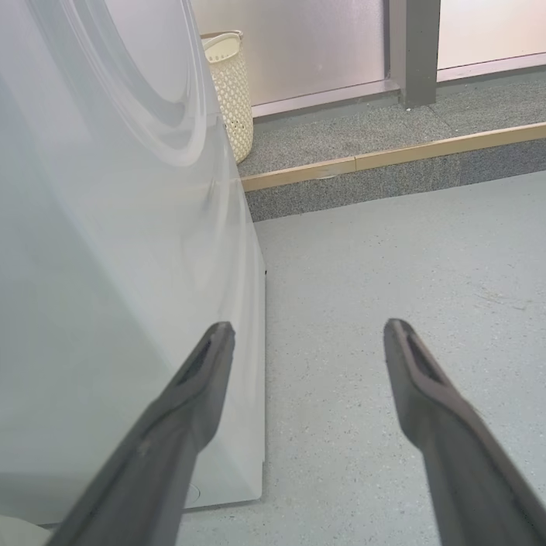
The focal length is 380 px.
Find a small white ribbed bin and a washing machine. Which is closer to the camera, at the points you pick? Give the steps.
Small white ribbed bin: pixel (222, 43), depth ~ 73.0 cm
Washing machine: pixel (36, 254), depth ~ 18.5 cm
Depths: 18.5 < 73.0
Closer to the camera: washing machine
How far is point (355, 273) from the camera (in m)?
0.742
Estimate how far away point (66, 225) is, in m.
0.177
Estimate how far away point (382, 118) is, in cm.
98.3
